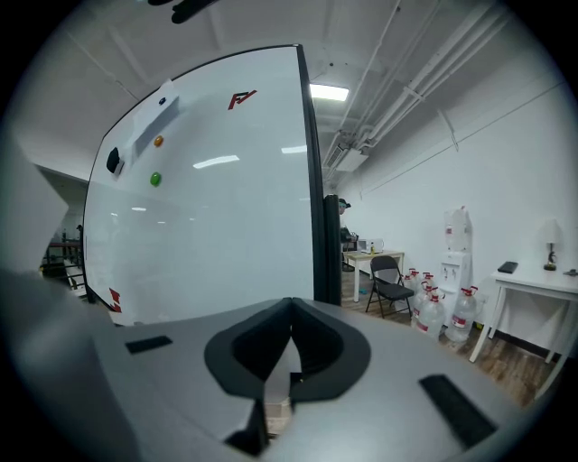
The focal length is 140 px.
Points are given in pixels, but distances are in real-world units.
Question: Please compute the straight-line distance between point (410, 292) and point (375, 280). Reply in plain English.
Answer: Best guess: 50cm.

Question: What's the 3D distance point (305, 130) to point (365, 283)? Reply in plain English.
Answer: Around 322cm.

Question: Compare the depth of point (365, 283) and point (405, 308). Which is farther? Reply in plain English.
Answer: That would be point (365, 283).

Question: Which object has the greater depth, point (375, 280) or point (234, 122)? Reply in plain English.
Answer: It would be point (375, 280).

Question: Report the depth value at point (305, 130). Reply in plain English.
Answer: About 21cm.

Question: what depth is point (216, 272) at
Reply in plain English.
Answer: Roughly 21cm.

